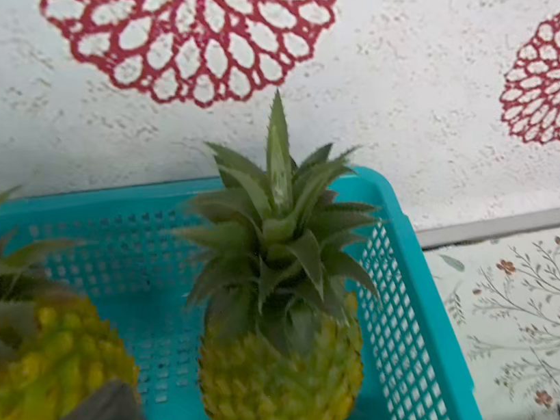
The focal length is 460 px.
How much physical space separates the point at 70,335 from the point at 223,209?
0.406 ft

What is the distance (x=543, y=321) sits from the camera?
16.28 inches

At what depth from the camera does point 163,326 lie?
1.441ft

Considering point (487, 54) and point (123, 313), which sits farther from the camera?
point (123, 313)

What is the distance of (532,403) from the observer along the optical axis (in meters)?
0.37

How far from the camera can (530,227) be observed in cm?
49.8

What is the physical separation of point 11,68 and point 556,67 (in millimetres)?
441

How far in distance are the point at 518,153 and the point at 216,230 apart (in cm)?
36.5

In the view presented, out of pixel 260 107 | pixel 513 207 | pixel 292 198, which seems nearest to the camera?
pixel 292 198

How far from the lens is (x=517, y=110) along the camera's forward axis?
1.366ft

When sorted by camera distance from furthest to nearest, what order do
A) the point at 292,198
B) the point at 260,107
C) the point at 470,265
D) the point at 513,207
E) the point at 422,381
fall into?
the point at 513,207 → the point at 470,265 → the point at 260,107 → the point at 422,381 → the point at 292,198

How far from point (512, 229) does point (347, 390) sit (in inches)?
12.12

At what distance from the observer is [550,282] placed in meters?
0.44

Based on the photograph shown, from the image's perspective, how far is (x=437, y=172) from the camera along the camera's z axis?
0.46 metres

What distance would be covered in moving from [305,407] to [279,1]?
248 mm

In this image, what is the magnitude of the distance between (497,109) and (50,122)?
0.38 m

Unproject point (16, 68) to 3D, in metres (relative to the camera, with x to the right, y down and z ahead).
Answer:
(-0.172, -0.092, 0.334)

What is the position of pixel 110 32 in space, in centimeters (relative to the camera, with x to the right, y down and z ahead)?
(-11.2, -11.4, 32.3)

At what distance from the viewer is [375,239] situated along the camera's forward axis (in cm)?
40.3

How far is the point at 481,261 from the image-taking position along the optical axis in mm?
460

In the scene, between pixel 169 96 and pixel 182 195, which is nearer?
pixel 169 96

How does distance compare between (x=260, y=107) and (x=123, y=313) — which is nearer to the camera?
(x=260, y=107)

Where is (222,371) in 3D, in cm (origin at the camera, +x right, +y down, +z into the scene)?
(-3.0, 8.6, 29.5)
